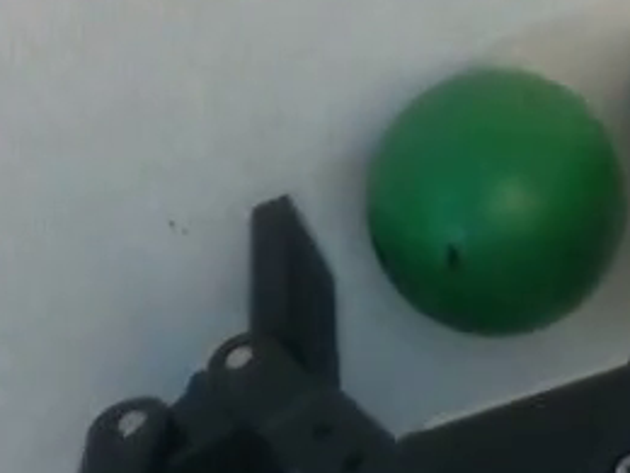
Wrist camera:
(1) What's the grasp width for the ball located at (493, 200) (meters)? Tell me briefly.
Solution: 0.042 m
